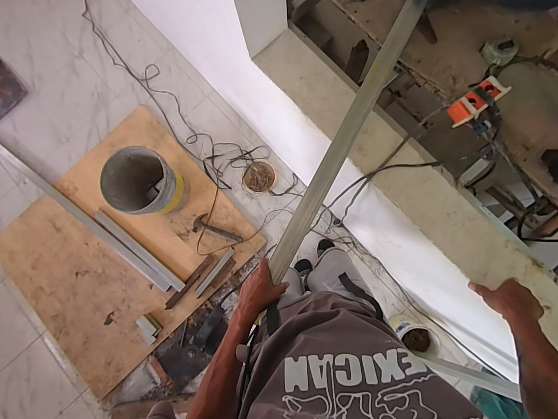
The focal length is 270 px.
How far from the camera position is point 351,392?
33.5cm

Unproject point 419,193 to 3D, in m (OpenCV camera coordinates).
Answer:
(0.353, -0.039, 0.667)

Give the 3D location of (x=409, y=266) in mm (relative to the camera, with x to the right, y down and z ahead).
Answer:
(468, 204, 957)

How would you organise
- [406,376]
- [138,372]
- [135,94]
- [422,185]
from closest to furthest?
[406,376] < [422,185] < [138,372] < [135,94]

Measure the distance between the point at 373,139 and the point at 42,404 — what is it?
205.5 centimetres

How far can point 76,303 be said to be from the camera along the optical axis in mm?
1435

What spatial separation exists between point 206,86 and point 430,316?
65.39 inches

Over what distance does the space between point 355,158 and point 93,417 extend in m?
1.817

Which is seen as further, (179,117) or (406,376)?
(179,117)

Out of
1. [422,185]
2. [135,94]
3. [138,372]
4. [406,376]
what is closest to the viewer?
[406,376]

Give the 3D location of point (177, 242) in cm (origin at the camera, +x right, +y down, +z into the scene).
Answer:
(-54.8, 17.8, 144.2)

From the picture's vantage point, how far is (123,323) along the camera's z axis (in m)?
1.394

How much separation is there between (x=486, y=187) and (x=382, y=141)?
3.675 feet

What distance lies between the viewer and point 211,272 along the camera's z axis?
1383 mm

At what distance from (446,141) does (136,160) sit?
1.597 meters

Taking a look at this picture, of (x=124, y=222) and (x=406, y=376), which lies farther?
(x=124, y=222)

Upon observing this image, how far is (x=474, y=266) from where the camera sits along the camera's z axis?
64.6cm

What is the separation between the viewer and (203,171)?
4.808ft

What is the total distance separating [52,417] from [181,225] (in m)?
1.211

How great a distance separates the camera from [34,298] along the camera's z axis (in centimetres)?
145.2

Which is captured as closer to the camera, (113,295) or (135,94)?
(113,295)

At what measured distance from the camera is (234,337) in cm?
50.9

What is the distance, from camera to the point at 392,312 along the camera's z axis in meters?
1.326
